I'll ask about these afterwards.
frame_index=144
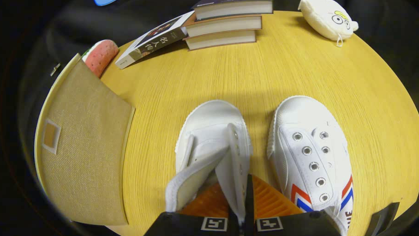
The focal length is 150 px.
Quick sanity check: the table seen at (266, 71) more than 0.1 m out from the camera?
Yes
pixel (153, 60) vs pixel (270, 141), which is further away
Pixel (153, 60)
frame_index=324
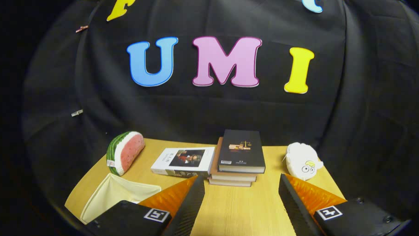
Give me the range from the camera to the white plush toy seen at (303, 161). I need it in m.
0.478 m
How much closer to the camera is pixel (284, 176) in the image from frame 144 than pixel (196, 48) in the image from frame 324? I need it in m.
0.604 m
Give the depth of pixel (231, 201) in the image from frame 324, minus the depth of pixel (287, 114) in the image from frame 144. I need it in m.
0.298 m
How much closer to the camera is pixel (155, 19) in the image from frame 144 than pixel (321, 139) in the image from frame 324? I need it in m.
0.332 m
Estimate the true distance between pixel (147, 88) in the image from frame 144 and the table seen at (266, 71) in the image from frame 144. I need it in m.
0.247 m
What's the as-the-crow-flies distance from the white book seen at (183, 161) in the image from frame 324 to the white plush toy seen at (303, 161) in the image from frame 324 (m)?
0.484 m
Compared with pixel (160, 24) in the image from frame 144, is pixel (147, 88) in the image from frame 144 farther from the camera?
No
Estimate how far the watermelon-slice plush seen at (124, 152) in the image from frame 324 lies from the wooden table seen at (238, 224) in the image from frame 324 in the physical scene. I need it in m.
0.571 m
